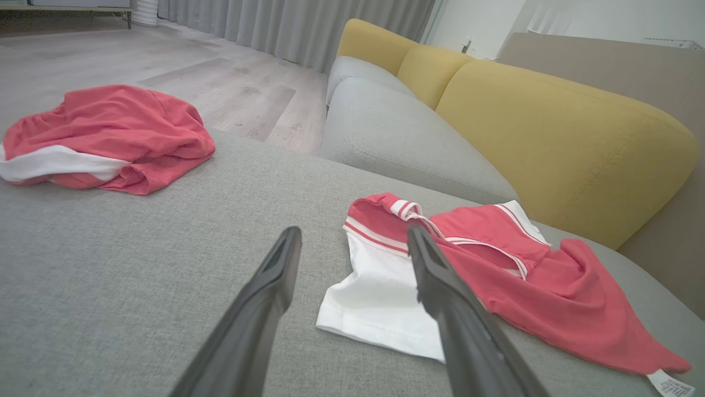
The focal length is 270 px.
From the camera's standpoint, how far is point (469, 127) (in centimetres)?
121.5

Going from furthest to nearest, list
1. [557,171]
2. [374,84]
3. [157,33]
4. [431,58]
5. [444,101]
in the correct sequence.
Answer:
1. [157,33]
2. [431,58]
3. [444,101]
4. [374,84]
5. [557,171]

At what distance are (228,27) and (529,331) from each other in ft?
13.168

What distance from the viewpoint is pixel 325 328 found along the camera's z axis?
19.5cm

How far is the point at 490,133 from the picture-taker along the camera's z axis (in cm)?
106.0

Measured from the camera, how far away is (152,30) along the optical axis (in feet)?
7.872

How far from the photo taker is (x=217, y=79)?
1.813 m

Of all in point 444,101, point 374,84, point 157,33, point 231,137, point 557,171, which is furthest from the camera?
point 157,33

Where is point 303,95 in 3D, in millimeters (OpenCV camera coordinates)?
(-401, -956, 2219)

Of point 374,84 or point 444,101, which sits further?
point 444,101

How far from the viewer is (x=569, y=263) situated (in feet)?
1.000

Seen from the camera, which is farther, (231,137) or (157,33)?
(157,33)

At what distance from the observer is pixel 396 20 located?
319.3 centimetres

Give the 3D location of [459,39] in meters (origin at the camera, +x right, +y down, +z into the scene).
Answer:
(0.916, -1.462, 2.256)

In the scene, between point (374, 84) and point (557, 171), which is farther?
point (374, 84)

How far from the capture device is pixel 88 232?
198mm

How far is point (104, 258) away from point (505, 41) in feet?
7.020

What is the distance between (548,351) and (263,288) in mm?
288

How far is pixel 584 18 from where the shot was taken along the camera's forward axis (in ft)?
4.647

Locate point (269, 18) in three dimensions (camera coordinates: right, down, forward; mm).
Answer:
(-974, -2253, 3092)

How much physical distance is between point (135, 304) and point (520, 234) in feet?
1.252

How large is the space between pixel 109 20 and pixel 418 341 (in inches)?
134.61

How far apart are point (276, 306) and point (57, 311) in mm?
175
